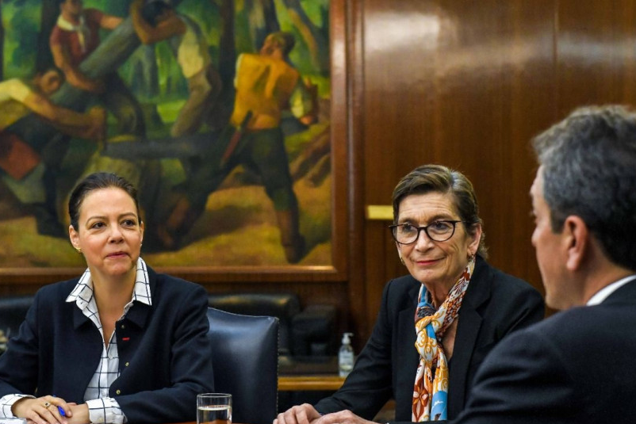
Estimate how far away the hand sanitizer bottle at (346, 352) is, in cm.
553.5
